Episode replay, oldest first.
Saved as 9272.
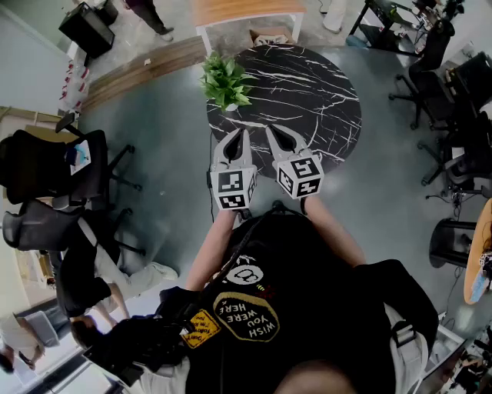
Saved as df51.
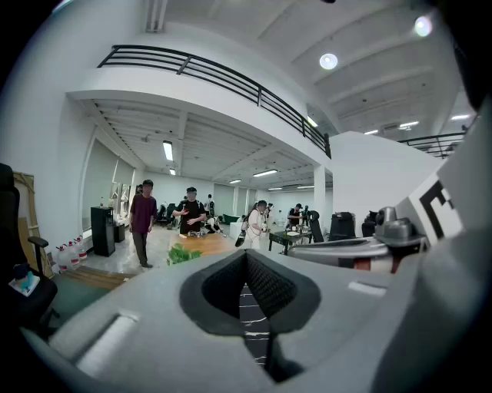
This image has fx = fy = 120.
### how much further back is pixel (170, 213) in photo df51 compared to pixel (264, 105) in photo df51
9.1 ft

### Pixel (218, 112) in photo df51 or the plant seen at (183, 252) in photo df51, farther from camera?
Pixel (218, 112) in photo df51

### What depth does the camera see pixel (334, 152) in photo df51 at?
11.3 ft

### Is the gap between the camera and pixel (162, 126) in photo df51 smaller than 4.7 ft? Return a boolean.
False

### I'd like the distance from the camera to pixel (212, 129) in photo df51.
7.2 ft

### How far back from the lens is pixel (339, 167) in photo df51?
10.8 ft

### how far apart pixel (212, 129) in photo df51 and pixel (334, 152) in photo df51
13.4 ft

